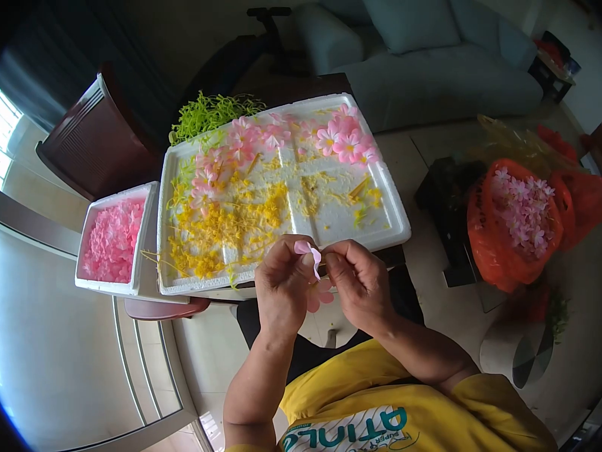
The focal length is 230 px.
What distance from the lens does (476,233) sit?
1.563 ft

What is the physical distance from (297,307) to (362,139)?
279mm

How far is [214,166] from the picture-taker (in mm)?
391

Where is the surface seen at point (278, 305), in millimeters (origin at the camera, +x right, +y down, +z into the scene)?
(-22, 76, 212)

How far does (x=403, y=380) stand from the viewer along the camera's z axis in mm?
285

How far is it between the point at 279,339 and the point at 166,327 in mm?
1147

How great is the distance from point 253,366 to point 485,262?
60.3 centimetres

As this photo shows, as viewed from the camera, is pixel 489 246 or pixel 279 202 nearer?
pixel 279 202

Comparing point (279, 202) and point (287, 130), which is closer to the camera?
point (279, 202)

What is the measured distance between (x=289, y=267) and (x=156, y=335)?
3.843ft

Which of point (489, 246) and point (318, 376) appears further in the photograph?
point (489, 246)

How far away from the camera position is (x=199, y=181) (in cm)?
37.6

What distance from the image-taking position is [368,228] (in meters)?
0.32

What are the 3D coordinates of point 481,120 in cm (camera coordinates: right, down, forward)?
(74.9, -44.7, 67.8)

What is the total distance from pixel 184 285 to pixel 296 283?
0.21m

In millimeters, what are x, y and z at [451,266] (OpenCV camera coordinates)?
(688, 184, 893)

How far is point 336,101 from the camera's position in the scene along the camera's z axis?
400 mm

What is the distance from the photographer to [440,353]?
0.781ft

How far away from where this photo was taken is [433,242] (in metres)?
0.95

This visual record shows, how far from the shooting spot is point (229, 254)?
0.34 metres

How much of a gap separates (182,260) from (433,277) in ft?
3.47
